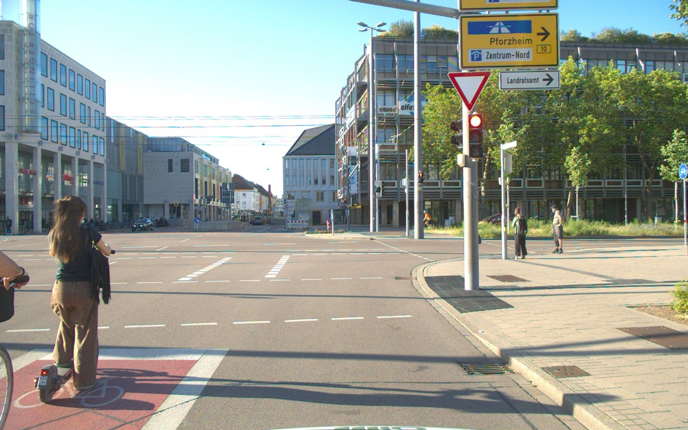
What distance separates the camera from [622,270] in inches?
553

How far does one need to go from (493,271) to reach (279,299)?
664cm

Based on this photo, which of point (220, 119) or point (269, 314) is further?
point (220, 119)

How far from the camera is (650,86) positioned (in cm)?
5772

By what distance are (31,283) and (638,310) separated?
7852mm

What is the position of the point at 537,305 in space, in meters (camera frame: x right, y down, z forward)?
(2.92, 1.40, 9.00)

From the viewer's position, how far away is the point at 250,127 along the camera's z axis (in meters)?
36.7

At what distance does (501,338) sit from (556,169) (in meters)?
60.5

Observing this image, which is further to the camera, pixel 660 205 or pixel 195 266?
pixel 660 205

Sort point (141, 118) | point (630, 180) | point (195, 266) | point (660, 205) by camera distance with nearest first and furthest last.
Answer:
1. point (195, 266)
2. point (141, 118)
3. point (630, 180)
4. point (660, 205)

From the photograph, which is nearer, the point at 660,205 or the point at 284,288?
the point at 284,288

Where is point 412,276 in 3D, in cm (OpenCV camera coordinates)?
(150, 147, 1380)

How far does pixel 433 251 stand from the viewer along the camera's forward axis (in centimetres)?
2193

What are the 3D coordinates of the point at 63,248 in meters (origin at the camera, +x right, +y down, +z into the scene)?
(-2.36, 0.29, 4.78)

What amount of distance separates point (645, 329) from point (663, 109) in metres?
65.9

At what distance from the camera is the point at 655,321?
7484 millimetres

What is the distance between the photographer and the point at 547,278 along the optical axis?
12.8 m

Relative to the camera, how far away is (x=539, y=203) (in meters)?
72.4

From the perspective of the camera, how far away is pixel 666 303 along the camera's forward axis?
883cm

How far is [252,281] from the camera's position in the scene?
12.6 meters

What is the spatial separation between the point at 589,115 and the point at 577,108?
10.4ft

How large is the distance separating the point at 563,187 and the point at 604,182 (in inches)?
202

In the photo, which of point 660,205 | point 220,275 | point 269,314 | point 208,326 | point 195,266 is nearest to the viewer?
point 208,326
